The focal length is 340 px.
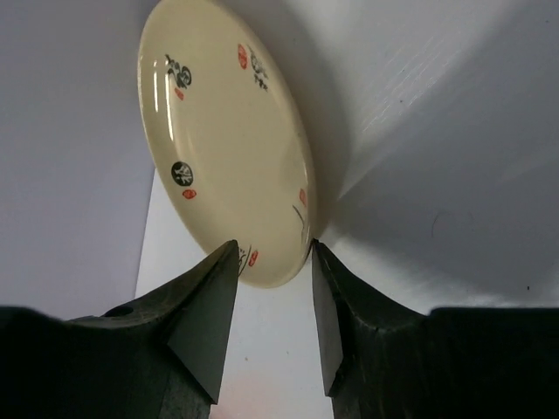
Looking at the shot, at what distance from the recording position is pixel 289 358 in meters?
0.237

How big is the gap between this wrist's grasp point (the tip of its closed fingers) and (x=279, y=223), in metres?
0.028

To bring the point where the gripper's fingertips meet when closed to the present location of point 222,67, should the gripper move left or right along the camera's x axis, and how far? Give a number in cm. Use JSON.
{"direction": "left", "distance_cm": 2.5}

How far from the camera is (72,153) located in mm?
221

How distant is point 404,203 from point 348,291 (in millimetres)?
45

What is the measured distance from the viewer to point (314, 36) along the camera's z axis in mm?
120

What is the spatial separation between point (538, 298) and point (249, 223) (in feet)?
0.461

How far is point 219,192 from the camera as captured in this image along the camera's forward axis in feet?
0.702

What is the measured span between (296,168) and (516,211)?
0.082 meters

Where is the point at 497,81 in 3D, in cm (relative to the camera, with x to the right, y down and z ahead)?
(5.3, -3.2, 8.5)

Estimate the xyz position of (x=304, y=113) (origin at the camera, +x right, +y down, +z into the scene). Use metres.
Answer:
(0.007, -0.038, 0.138)

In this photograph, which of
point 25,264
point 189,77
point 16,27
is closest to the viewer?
point 16,27

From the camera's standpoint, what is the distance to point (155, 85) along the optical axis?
20.4 cm

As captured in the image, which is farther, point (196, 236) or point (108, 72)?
point (196, 236)

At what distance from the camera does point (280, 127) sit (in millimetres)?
147

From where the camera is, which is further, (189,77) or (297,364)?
(297,364)

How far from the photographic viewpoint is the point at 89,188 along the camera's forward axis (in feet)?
0.864

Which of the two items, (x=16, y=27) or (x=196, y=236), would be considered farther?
(x=196, y=236)

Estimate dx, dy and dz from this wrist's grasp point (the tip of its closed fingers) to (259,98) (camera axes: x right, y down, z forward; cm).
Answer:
(-0.6, -6.6, 0.1)

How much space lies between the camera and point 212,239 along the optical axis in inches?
9.02

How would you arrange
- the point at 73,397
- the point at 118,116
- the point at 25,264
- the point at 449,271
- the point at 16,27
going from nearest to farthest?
the point at 73,397 < the point at 449,271 < the point at 16,27 < the point at 118,116 < the point at 25,264

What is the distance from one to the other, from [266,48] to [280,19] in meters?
0.014

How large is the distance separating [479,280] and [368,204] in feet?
0.148

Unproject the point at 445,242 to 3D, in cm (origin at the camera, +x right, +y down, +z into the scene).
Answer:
(5.3, 1.1, 11.3)

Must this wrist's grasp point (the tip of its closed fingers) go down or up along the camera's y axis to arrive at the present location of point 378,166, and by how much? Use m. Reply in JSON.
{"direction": "up", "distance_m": 0.033}

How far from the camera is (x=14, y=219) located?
24.1 cm

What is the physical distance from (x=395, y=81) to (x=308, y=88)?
0.037m
